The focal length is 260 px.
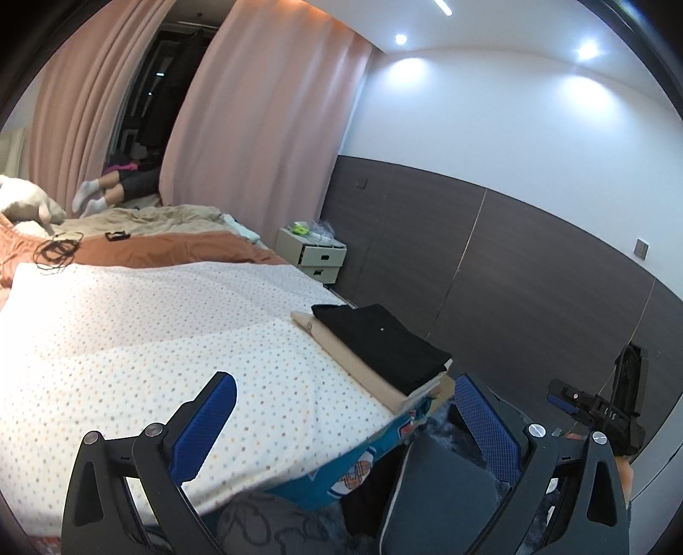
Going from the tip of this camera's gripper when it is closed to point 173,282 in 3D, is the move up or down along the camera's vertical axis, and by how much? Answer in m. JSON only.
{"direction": "up", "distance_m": 0.079}

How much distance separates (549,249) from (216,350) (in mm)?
1577

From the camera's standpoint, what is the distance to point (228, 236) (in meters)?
1.112

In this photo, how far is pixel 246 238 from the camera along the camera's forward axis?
4.210 ft

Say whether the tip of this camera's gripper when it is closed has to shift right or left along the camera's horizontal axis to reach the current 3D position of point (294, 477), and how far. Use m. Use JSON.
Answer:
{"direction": "left", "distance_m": 0.080}

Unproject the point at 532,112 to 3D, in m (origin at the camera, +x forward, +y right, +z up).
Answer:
(1.001, 1.191, 1.154)

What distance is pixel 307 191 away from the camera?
6.614 ft

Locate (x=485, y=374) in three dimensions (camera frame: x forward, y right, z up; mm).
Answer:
(1407, 887, -497)

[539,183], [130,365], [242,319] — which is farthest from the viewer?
[539,183]

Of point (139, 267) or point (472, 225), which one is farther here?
point (472, 225)

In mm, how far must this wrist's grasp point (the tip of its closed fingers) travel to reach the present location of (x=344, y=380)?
505

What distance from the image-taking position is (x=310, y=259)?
1.898 m

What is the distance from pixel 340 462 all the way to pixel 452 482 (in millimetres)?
443

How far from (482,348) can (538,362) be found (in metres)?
0.380

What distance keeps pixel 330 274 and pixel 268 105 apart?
1454 millimetres

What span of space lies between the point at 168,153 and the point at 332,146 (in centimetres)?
133.9

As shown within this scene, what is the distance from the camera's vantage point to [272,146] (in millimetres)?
1631

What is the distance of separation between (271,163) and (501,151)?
1.583 metres

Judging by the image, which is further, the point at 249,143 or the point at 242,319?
the point at 249,143

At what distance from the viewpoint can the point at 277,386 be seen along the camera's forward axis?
1.706 ft

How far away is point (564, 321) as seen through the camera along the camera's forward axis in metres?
1.043

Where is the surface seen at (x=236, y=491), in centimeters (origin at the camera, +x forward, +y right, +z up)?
(27.6, -15.8, -28.7)

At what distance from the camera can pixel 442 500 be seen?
0.551m

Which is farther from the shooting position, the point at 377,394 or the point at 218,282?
the point at 218,282

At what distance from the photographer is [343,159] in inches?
83.48

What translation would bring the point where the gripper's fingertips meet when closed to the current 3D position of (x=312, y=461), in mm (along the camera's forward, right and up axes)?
(246, -53, -249)

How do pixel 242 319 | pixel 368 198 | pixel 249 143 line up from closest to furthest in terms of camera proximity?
pixel 242 319
pixel 249 143
pixel 368 198
